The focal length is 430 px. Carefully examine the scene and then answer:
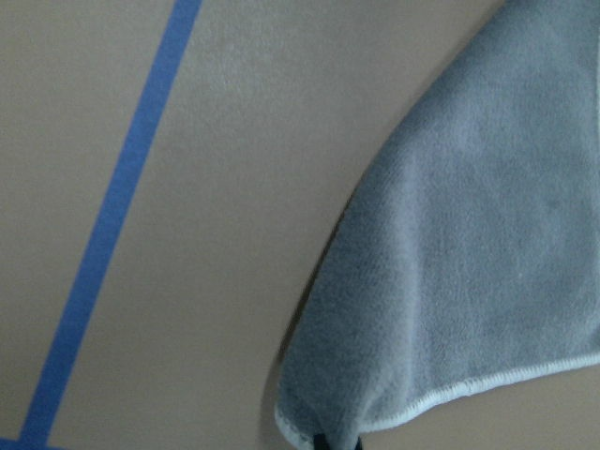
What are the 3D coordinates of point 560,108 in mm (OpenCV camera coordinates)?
(135, -60, 225)

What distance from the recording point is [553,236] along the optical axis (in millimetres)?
223

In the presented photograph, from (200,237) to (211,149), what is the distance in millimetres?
38

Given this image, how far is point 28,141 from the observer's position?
0.548ft

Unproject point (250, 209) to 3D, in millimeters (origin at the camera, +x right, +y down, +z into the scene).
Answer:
(-22, -6, 189)

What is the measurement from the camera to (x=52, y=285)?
0.167 metres

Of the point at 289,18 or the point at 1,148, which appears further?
the point at 289,18

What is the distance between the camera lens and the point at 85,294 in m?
0.170

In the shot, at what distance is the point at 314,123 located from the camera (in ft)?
0.649

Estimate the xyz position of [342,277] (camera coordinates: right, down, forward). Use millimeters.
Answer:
(18, 23, 187)

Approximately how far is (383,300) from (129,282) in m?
0.104

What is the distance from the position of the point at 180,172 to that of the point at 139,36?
0.058 meters

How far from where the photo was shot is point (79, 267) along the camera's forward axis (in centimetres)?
17.0

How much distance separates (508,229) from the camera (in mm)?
216

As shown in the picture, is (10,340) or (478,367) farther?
(478,367)

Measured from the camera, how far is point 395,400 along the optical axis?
184mm

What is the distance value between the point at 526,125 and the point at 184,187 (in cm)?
17.2

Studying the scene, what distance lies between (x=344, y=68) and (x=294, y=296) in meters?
0.108

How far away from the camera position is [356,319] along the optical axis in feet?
0.586

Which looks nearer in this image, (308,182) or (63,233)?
(63,233)

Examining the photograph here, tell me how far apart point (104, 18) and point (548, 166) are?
22.0cm
